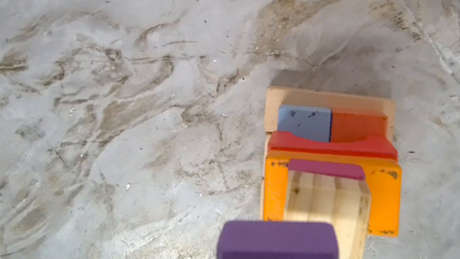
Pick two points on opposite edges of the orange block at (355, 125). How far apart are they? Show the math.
Actual span ≈ 2.9 cm
Opposite edges: (330, 125), (386, 127)
Span in the image = √((386 - 330)² + (127 - 125)²) = 56 px
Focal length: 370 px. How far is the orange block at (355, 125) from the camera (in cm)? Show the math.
Depth = focal length · actual span / span in the image = 370 · 2.9 / 56 = 19.2 cm
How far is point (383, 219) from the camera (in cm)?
15.4
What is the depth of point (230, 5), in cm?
23.0
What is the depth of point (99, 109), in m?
0.241
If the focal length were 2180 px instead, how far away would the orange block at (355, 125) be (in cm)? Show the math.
Depth = focal length · actual span / span in the image = 2180 · 2.9 / 56 = 112.9 cm
